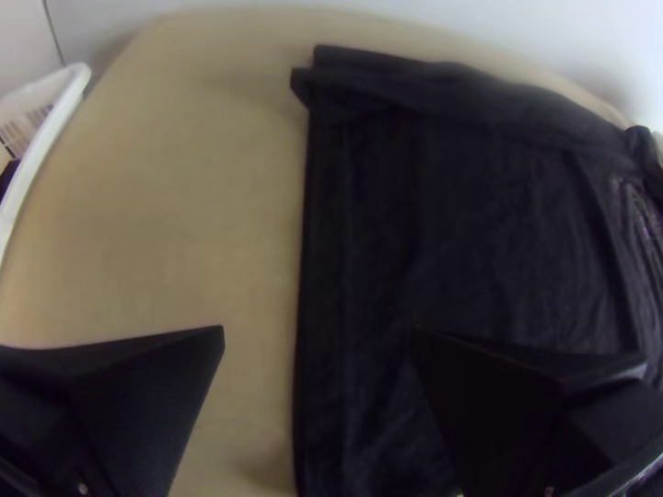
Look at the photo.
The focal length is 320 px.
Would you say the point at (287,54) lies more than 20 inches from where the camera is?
Nope.

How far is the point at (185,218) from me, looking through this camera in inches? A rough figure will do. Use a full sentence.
The point at (185,218) has a depth from the camera of 8 inches.

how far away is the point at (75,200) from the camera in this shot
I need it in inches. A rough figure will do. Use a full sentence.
In this image, the depth of the point at (75,200) is roughly 8 inches.

